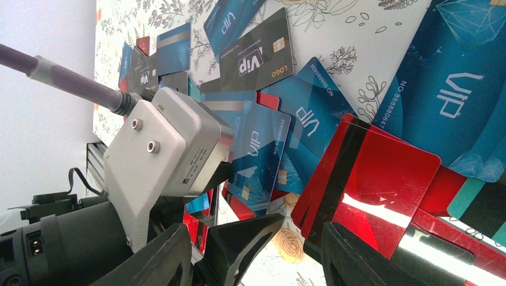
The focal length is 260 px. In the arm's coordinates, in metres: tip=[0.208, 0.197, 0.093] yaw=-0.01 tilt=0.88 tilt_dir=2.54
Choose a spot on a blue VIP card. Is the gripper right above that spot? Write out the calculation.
Blue VIP card: at (315, 103)
Spot straight below the gripper: (356, 202)
Error right in the picture ≈ -0.029 m
Error up in the picture ≈ 0.061 m
Picture right, in the arm's axes = (cos(yaw), sin(yaw)) = (cos(-0.01), sin(-0.01)) = (1.000, -0.010)
Picture up, in the arm's axes = (-sin(yaw), cos(yaw)) = (0.010, 1.000)
Move = error right × picture right + error up × picture up = -0.029 × (1.000, -0.010) + 0.061 × (0.010, 1.000) = (-0.028, 0.061) m
New position = tip + move = (0.208, 0.197) + (-0.028, 0.061) = (0.180, 0.258) m
Distance to move = √((-0.028)² + 0.061²) = 0.067 m
Lined up (within 0.02 m)? 0.067 ≥ 0.02, so no
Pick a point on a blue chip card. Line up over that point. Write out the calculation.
Blue chip card: at (233, 13)
Spot straight below the gripper: (356, 202)
Error right in the picture ≈ -0.117 m
Error up in the picture ≈ 0.157 m
Picture right, in the arm's axes = (cos(yaw), sin(yaw)) = (cos(-0.01), sin(-0.01)) = (1.000, -0.010)
Picture up, in the arm's axes = (-sin(yaw), cos(yaw)) = (0.010, 1.000)
Move = error right × picture right + error up × picture up = -0.117 × (1.000, -0.010) + 0.157 × (0.010, 1.000) = (-0.115, 0.158) m
New position = tip + move = (0.208, 0.197) + (-0.115, 0.158) = (0.093, 0.355) m
Distance to move = √((-0.115)² + 0.158²) = 0.195 m
Lined up before moving (within 0.02 m)? 0.195 ≥ 0.02, so no
